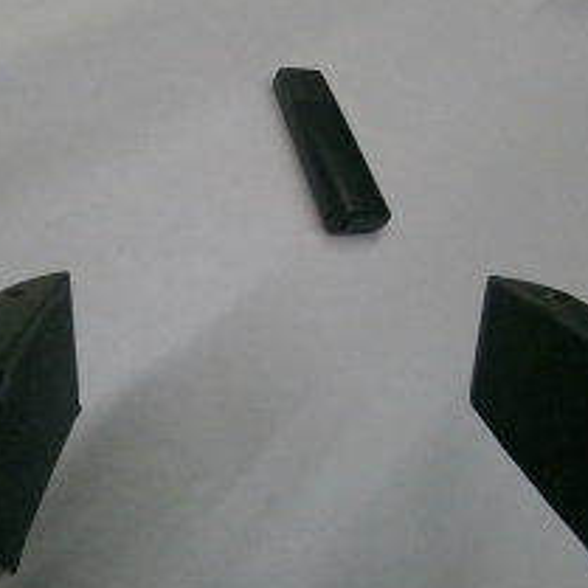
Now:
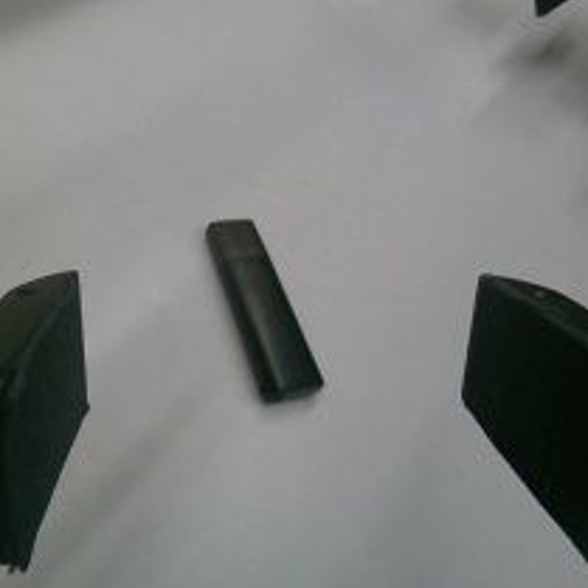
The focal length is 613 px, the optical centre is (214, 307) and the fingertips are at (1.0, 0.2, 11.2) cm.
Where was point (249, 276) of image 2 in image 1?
[316, 117]
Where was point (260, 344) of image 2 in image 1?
[326, 173]
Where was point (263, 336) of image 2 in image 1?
[329, 167]
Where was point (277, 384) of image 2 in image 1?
[344, 207]
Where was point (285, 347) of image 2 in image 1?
[352, 178]
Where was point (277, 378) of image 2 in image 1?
[344, 201]
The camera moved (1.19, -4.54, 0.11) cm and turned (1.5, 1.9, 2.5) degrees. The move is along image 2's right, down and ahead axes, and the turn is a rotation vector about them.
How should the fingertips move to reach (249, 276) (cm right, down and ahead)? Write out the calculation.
Match in image 1: (316, 117)
Lens distortion: small
With the camera's turn undone = (316, 117) rotated by (-1.5, -1.9, -2.5) degrees = (287, 132)
Disparity in y = 132 - 276 = -144 px
Pixels from centre = 132 - 307 = -175 px
Depth = (focal length * move down - pixels from centre * move ahead) / disparity = (613 * (-4.54) - (-175) * 0.11) / (-144) = (-2783.02 - (-19.25)) / (-144) = -2763.77 / (-144) = 19.2 cm
Right of the camera = (x - centre x) * depth / focal length = (249 - 214) * 19.2 / 613 = 1.1 cm
Down from the camera = (y - centre y) * depth / focal length = (276 - 307) * 19.2 / 613 = -1.0 cm
From the fingertips = (right, down, depth) - fingertips = (1.1, -1.0, 19.2) - (1.0, 0.2, 11.2) = (0.1, -1.2, 8.0) cm
Between the fingers? no
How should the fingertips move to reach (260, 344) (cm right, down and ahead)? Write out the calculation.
Match in image 1: (326, 173)
Lens distortion: small
With the camera's turn undone = (326, 173) rotated by (-1.5, -1.9, -2.5) degrees = (299, 186)
Disparity in y = 186 - 344 = -158 px
Pixels from centre = 186 - 307 = -121 px
Depth = (focal length * move down - pixels from centre * move ahead) / disparity = (613 * (-4.54) - (-121) * 0.11) / (-158) = (-2783.02 - (-13.31)) / (-158) = -2769.71 / (-158) = 17.5 cm
Right of the camera = (x - centre x) * depth / focal length = (260 - 214) * 17.5 / 613 = 1.3 cm
Down from the camera = (y - centre y) * depth / focal length = (344 - 307) * 17.5 / 613 = 1.1 cm
From the fingertips = (right, down, depth) - fingertips = (1.3, 1.1, 17.5) - (1.0, 0.2, 11.2) = (0.3, 0.9, 6.3) cm
Between the fingers? no
